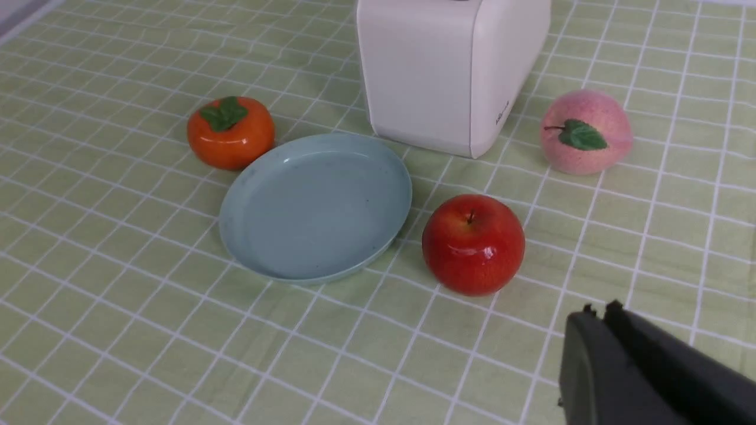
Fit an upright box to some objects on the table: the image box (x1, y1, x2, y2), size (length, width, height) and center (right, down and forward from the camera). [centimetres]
red apple: [422, 194, 525, 296]; [7.0, 6.7, 7.4]; [7.6, 3.8, 42.2] cm
pink peach: [540, 89, 633, 175]; [7.5, 4.7, 7.7]; [18.3, -5.9, 47.8] cm
gray plate: [220, 133, 412, 285]; [17.5, 17.4, 1.8]; [-5.9, -0.8, 52.8] cm

